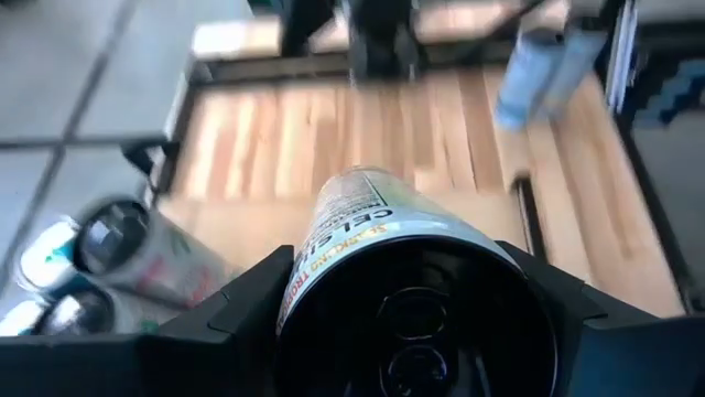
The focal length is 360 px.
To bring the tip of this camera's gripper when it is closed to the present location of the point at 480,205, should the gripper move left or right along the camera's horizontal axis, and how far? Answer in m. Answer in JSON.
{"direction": "right", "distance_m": 0.122}

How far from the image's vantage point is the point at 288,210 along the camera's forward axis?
0.393 m

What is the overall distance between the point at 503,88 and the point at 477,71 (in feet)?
0.392

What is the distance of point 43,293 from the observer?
240 mm

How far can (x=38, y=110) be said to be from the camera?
206.7 cm

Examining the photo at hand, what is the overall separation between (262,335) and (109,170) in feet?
6.935

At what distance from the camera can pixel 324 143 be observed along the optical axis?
2.005 feet

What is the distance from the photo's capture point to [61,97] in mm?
2098

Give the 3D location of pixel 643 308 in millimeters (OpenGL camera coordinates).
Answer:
(358, -132, -437)

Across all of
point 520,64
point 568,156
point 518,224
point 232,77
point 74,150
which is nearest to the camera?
point 518,224

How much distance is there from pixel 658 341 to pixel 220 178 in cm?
62.1

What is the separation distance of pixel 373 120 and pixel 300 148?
13.6 cm

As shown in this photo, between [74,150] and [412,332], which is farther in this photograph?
[74,150]

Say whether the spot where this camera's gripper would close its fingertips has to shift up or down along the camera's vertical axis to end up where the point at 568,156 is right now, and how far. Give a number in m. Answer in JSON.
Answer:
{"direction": "up", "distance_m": 0.089}

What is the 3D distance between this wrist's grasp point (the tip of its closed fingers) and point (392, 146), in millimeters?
499

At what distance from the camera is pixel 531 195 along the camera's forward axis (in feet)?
1.199

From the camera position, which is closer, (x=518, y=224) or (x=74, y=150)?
(x=518, y=224)

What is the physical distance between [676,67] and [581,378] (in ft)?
2.605

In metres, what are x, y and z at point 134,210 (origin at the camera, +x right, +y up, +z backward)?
(-0.139, -0.005, -0.223)

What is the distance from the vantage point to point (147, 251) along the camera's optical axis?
220 millimetres

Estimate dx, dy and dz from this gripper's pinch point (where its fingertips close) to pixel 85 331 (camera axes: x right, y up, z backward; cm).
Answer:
(-16.3, -5.5, -9.1)

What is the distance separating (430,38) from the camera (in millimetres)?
673

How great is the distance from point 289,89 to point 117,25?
7.997 feet

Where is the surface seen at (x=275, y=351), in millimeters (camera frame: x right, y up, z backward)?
(-16, -30, -70)

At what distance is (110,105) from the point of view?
79.44 inches

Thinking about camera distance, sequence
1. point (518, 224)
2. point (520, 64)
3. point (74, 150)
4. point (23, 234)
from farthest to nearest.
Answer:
1. point (74, 150)
2. point (23, 234)
3. point (520, 64)
4. point (518, 224)

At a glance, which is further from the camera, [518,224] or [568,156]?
[568,156]
